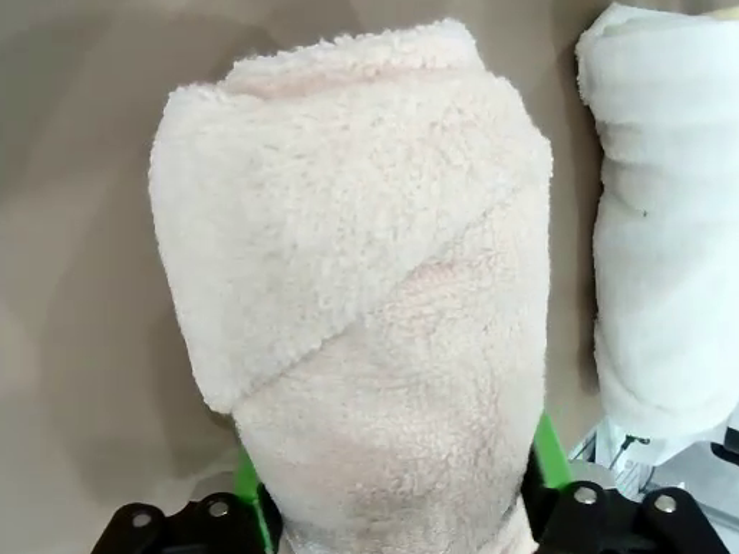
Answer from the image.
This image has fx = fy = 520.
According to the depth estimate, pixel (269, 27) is one hundred twenty-five millimetres from the camera.
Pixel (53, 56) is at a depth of ninety-five millimetres.
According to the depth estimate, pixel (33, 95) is ninety-five millimetres from the camera.
